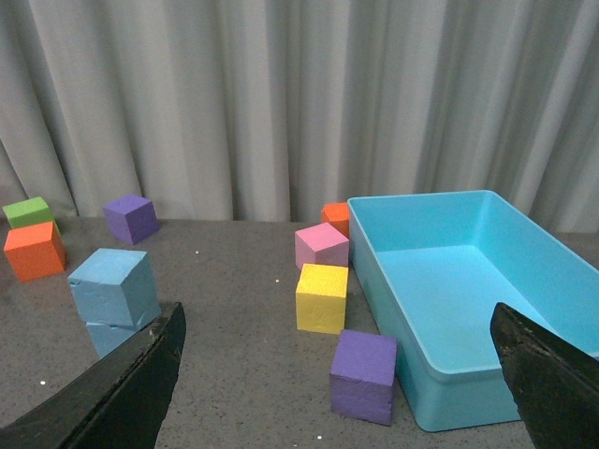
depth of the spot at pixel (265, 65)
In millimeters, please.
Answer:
580
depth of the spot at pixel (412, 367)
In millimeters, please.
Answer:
349
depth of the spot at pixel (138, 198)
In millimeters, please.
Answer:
663
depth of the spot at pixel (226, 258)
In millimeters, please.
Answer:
607
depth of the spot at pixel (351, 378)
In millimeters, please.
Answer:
337
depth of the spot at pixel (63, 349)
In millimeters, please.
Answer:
447
